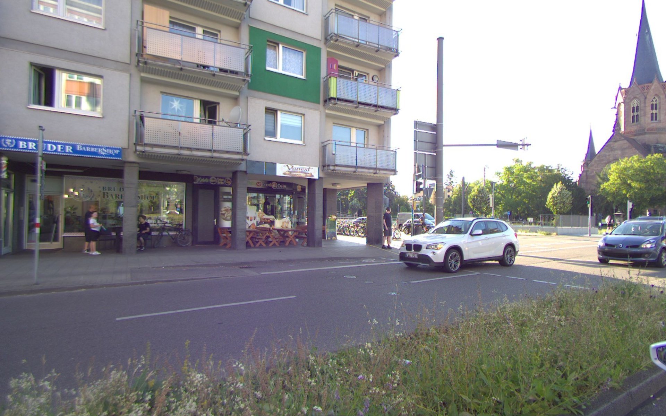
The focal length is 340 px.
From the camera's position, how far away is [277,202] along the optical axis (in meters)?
21.8

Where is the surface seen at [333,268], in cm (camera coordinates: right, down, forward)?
(-7, 161, 986)

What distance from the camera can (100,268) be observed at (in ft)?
28.7

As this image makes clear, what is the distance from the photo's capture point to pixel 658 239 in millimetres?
11020

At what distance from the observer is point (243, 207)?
54.9 ft

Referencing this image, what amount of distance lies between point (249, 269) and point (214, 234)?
6886mm

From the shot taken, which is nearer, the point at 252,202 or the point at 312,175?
the point at 312,175

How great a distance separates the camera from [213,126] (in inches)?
479

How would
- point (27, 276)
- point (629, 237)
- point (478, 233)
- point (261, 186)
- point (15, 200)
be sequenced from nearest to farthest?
point (27, 276) < point (478, 233) < point (629, 237) < point (15, 200) < point (261, 186)

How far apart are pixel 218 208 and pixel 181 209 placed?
1618 mm

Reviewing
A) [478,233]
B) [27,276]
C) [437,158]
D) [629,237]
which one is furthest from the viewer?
[437,158]

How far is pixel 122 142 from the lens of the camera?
37.8ft

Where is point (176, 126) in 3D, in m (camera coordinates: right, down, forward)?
(-5.45, -2.77, 11.67)

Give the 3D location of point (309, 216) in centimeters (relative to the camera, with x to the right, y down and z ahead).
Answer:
(-122, 25, 1580)

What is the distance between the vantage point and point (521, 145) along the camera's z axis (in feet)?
77.7

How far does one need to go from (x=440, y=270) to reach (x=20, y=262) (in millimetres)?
11579

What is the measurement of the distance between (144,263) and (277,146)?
695 cm

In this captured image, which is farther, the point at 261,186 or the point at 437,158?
the point at 437,158

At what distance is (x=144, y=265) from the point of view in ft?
31.0

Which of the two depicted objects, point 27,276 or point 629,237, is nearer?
point 27,276

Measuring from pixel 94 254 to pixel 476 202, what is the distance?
64157 millimetres

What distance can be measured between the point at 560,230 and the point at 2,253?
3752 centimetres

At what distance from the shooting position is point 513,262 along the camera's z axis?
11337 mm
